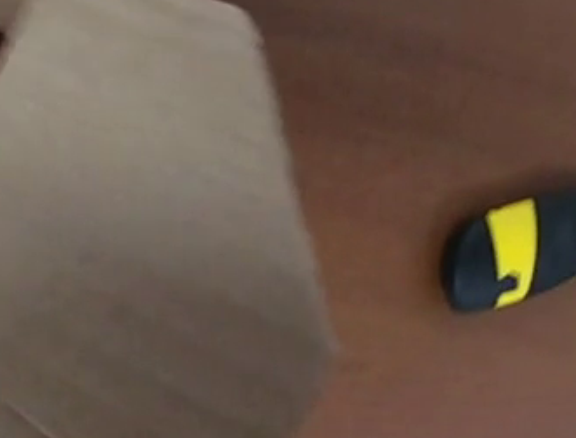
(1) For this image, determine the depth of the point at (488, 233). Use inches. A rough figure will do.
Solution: Around 11 inches.
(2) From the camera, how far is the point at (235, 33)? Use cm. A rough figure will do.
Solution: 12 centimeters.
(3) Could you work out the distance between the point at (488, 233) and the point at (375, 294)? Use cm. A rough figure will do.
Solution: Estimated: 5 centimeters.
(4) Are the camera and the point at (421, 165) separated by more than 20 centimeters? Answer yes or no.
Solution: yes
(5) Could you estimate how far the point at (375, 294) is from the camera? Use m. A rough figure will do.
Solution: Close to 0.29 meters.
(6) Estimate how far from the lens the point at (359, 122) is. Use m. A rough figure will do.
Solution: About 0.30 meters from the camera.
